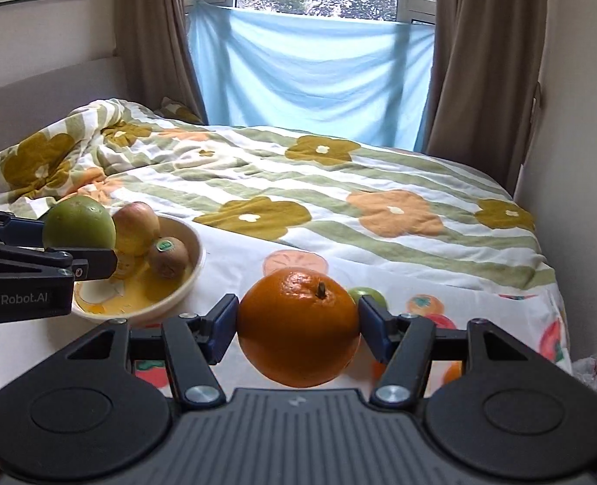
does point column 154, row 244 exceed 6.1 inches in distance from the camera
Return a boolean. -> True
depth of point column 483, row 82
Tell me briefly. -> About 43.3 inches.
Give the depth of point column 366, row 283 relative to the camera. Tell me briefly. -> Depth: 15.6 inches.
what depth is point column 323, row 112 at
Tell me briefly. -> Estimated at 61.1 inches.
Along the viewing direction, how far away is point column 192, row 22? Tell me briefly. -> About 55.6 inches.
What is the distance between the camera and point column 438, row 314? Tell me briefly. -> Around 13.8 inches.
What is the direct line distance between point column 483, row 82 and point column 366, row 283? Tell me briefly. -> Just about 48.8 inches.
